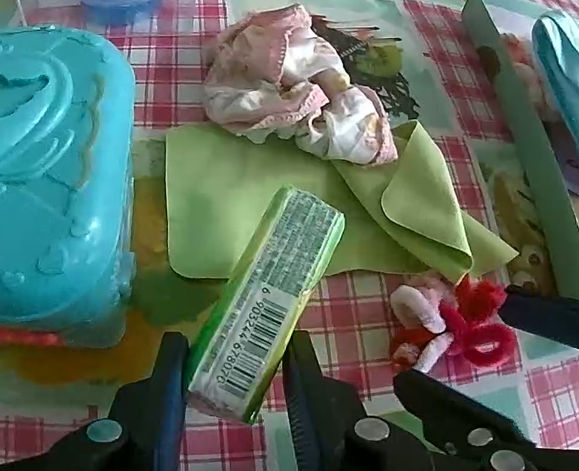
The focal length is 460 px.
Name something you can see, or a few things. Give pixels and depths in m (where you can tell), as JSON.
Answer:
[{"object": "green cloth", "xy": [307, 179]}, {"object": "green tissue pack", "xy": [278, 283], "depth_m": 0.116}, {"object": "crumpled pink-and-white garment", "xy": [292, 83], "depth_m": 0.183}]

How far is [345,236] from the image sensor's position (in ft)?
0.626

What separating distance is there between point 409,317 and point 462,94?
0.490ft

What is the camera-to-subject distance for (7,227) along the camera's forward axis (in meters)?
0.079

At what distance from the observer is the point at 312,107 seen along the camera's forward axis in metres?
0.177

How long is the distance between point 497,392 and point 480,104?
16.4 cm

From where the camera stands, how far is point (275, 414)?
0.157m

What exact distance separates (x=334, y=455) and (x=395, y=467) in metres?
0.012

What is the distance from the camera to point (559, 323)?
157 mm

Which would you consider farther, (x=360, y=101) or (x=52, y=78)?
(x=360, y=101)

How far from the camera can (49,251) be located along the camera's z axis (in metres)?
0.080

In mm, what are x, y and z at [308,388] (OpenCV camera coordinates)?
(5, 33, 95)

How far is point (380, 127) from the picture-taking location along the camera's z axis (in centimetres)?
18.5

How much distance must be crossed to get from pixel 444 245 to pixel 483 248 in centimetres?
3.3

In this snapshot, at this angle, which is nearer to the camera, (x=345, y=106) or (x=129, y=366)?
(x=129, y=366)

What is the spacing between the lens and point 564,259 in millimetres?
201

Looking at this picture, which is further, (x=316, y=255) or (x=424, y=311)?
(x=424, y=311)

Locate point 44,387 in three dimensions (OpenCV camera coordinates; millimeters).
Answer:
(-88, 56, 142)
